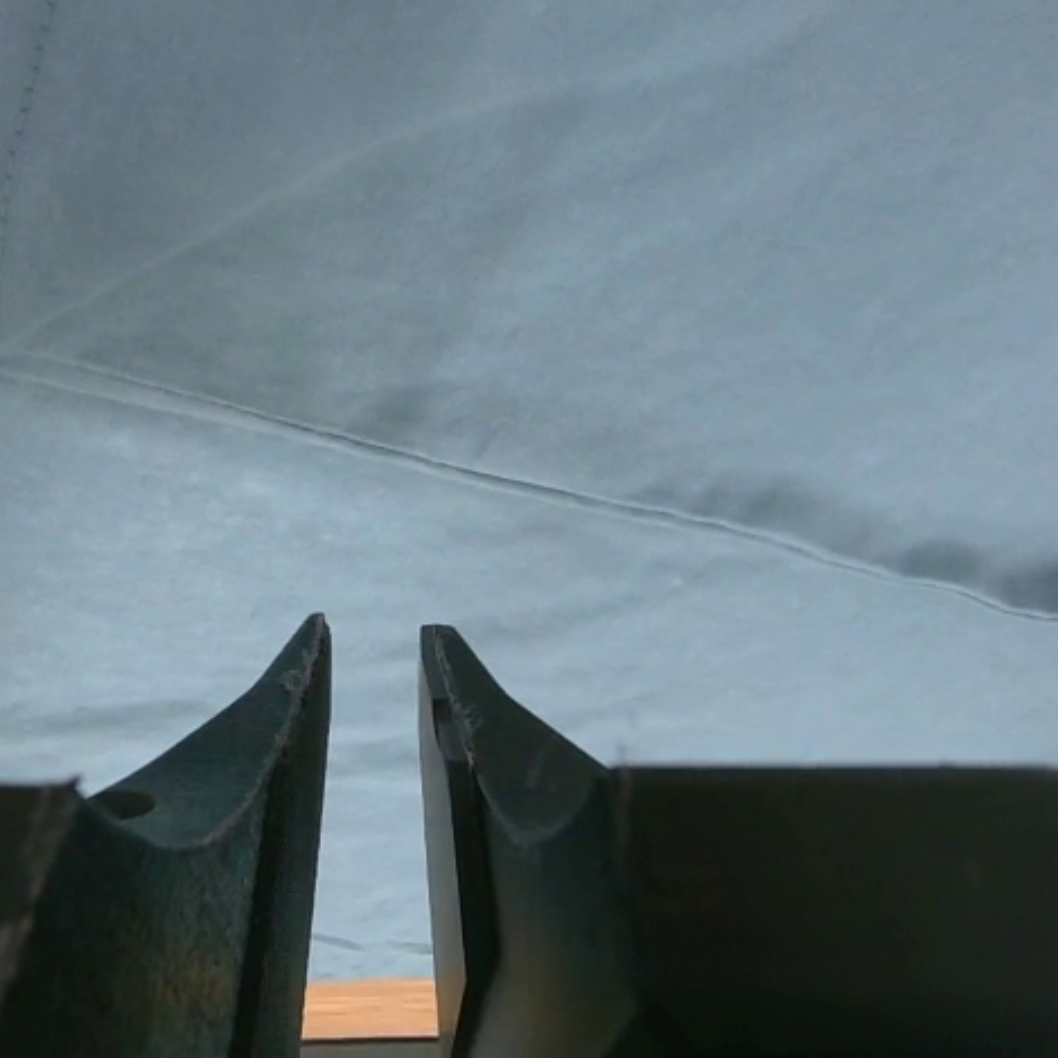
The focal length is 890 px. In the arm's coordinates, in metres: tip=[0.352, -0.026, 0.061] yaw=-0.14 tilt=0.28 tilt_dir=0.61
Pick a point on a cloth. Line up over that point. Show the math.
Cloth: pixel (635, 330)
Spot straight below the gripper: (334, 470)
Offset right in the image ≈ 0.061 m
Offset up in the image ≈ 0.028 m
Image right, in the arm's axes = (cos(yaw), sin(yaw)) = (cos(-0.14), sin(-0.14)) = (0.990, -0.140)
Image up, in the arm's axes = (-sin(yaw), cos(yaw)) = (0.140, 0.990)
Move = offset right · image right + offset up · image up = 0.061 · (0.990, -0.140) + 0.028 · (0.140, 0.990) = (0.064, 0.019) m
New position = tip + move = (0.352, -0.026) + (0.064, 0.019) = (0.416, -0.007) m
Distance to move = √(0.064² + 0.019²) = 0.067 m
Lined up before the move (within 0.02 m)? 0.067 ≥ 0.02, so no
